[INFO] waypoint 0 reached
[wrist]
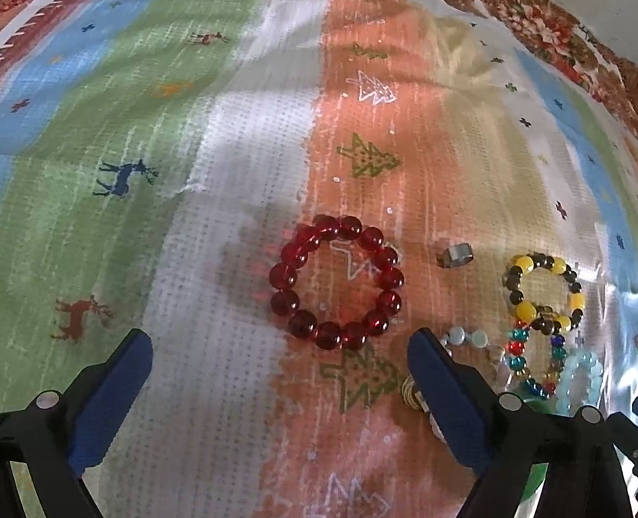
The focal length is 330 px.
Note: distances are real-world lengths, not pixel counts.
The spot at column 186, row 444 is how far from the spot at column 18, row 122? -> 24.5 centimeters.
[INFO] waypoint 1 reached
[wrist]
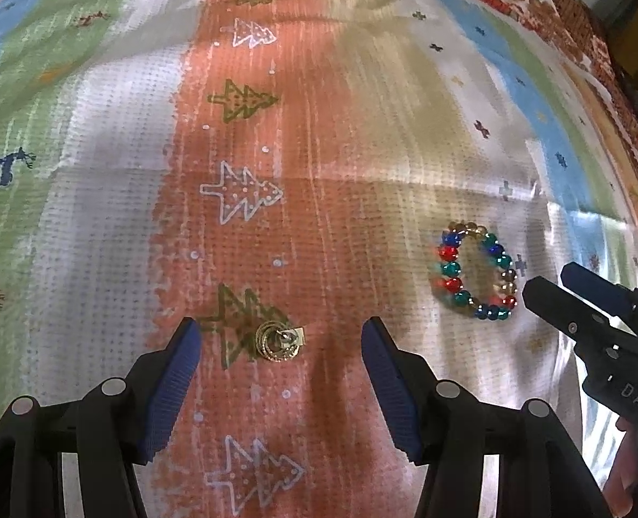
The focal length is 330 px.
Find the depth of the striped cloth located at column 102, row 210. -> 13.6 centimeters.
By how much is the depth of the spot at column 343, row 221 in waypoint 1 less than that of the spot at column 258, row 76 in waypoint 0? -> 3.9 centimeters.
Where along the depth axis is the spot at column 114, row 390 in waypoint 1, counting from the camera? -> 6.9 centimeters.
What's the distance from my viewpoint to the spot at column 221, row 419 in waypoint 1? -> 12.5 centimeters.
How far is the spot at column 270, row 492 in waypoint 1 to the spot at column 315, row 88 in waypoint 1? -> 23.4 centimeters.
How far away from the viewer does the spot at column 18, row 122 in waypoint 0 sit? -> 15.1 centimeters.
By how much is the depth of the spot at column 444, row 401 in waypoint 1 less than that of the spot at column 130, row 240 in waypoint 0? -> 7.6 centimeters.
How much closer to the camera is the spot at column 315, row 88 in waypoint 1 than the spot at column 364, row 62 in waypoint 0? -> 5.0 centimeters.
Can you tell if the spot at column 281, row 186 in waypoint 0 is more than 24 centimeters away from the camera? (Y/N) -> N.
